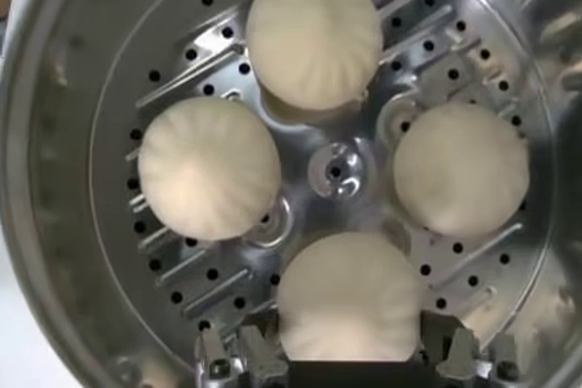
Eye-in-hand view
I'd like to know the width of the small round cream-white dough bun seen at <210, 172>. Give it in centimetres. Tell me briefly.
Just about 7.3 centimetres.
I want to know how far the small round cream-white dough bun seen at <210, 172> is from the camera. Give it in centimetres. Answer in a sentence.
The camera is 22.0 centimetres from the small round cream-white dough bun seen at <210, 172>.
